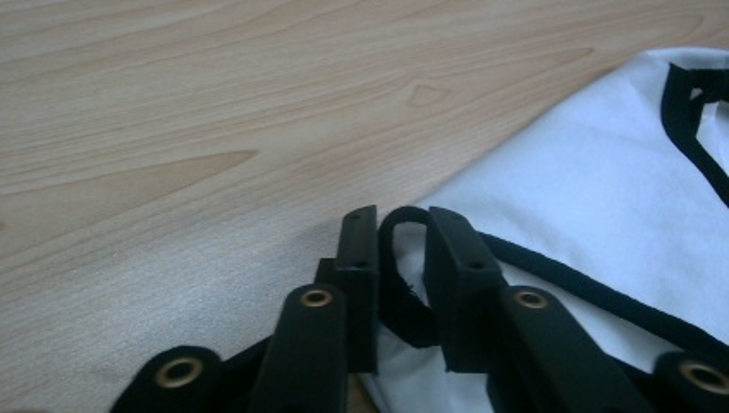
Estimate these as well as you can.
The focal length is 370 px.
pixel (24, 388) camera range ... 3.4 inches.
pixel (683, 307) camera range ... 3.7 inches.
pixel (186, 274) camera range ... 4.1 inches.
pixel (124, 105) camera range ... 5.1 inches.
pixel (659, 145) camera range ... 4.9 inches.
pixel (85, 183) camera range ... 4.5 inches.
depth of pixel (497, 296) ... 2.7 inches.
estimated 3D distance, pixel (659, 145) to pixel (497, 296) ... 4.0 inches.
